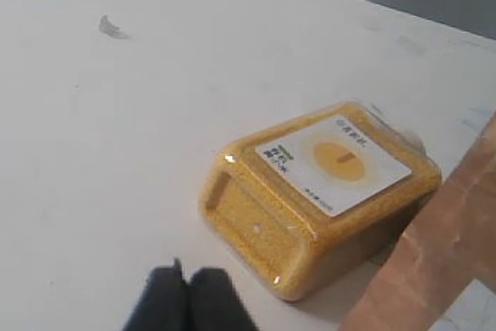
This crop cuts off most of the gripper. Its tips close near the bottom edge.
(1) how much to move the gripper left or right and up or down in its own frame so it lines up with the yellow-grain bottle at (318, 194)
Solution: right by 2.8 in, down by 3.6 in
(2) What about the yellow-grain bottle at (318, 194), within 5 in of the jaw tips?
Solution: no
